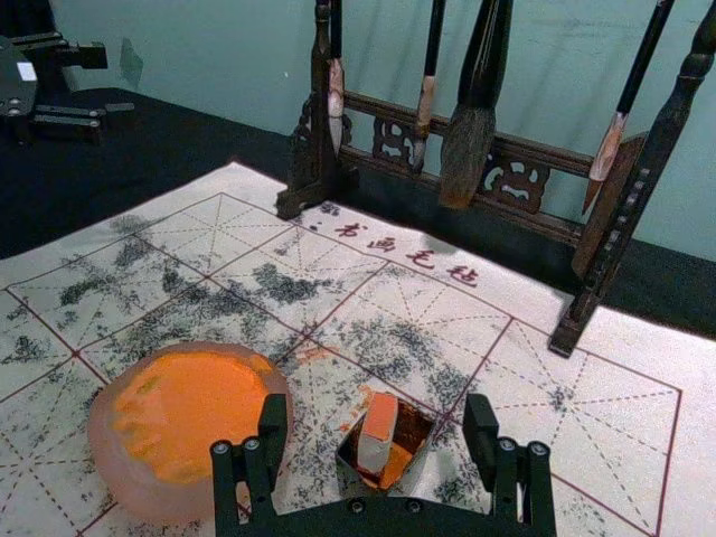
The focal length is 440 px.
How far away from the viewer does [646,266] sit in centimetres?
34.8

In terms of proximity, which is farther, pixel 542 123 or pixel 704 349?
pixel 542 123

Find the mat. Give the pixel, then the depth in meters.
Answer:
(627,375), 0.260 meters

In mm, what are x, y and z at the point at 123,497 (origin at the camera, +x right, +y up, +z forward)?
(-100, -99, 189)

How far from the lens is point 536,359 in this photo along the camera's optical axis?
0.884 feet

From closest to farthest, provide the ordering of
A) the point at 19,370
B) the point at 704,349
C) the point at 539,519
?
the point at 539,519
the point at 19,370
the point at 704,349

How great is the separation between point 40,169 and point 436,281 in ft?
1.432

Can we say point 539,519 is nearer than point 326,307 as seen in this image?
Yes

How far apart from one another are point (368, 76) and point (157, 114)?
0.332m

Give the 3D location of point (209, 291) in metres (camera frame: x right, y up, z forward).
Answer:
(-0.105, -0.016, 0.317)

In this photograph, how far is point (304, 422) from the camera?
233 millimetres

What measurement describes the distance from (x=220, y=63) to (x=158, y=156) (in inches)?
6.51

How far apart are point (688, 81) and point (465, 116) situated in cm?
11.0

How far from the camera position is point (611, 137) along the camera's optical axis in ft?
0.771

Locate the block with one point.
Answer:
(376, 432)

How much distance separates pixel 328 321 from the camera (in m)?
0.294

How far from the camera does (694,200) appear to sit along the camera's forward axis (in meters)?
0.347

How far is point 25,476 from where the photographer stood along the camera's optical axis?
206mm

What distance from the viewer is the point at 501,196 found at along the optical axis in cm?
30.6
